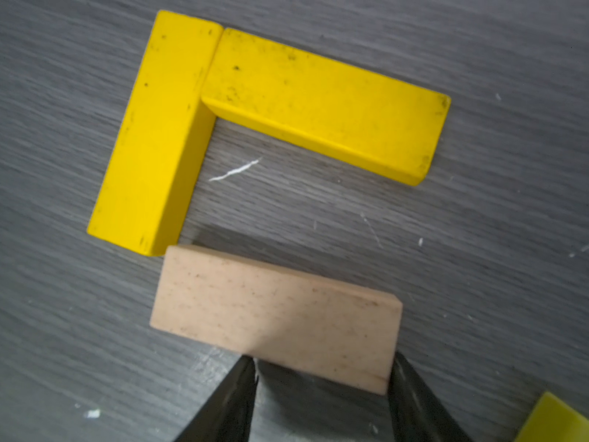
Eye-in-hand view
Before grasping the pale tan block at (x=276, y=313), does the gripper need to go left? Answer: Yes.
